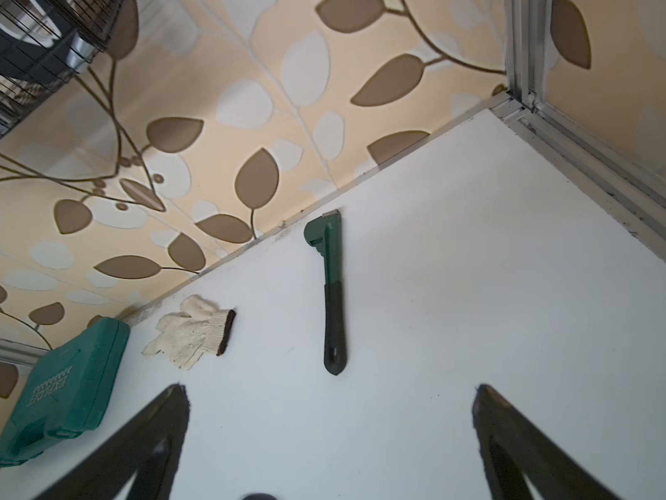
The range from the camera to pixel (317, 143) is 17.9 in.
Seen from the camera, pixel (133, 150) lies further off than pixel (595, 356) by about 7.3 in.
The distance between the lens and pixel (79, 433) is 18.9 in.
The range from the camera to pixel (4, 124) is 8.8 in.
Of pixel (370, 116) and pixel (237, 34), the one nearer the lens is pixel (237, 34).
